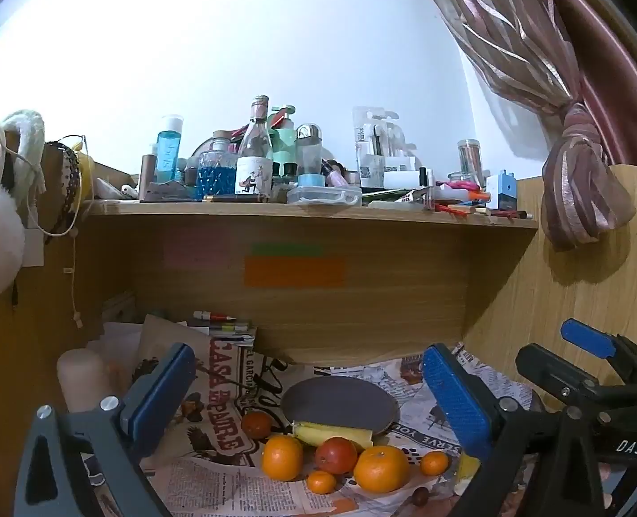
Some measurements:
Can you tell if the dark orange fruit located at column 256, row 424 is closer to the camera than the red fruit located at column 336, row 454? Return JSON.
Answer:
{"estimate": false}
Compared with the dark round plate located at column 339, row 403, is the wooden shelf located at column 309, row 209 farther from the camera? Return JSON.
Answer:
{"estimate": false}
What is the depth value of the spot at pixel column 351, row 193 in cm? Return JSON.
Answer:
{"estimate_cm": 32.9}
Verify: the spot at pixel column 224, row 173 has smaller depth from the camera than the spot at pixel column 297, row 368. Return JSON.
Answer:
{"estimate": true}
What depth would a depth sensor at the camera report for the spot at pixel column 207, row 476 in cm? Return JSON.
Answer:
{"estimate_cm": 23.3}
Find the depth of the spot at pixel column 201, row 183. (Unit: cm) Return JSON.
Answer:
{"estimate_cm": 34.2}
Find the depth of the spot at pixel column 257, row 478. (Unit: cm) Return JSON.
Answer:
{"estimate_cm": 25.4}
